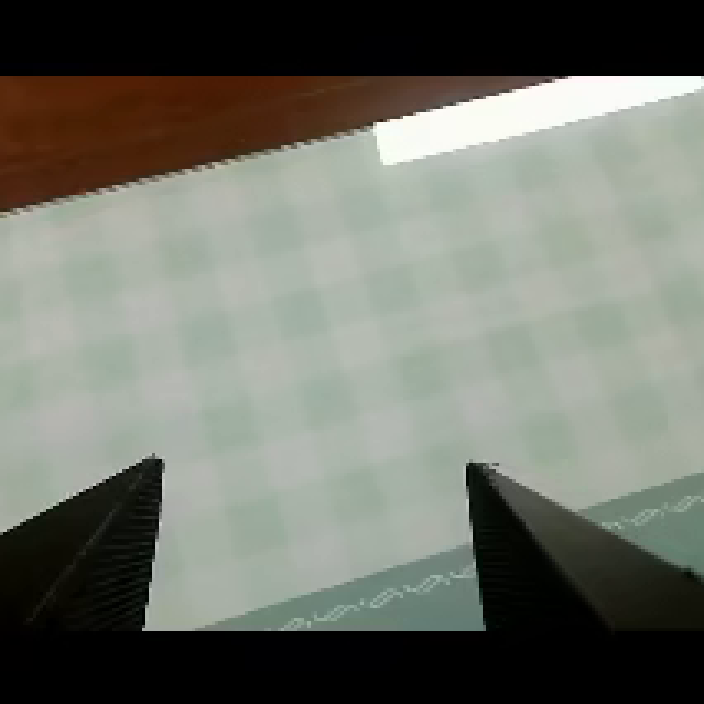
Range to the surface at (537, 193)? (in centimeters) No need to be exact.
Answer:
about 69 centimeters
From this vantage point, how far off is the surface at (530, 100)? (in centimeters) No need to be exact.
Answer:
about 72 centimeters
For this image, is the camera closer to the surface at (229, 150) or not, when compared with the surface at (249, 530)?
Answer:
no
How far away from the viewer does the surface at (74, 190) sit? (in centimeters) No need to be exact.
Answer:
about 66 centimeters
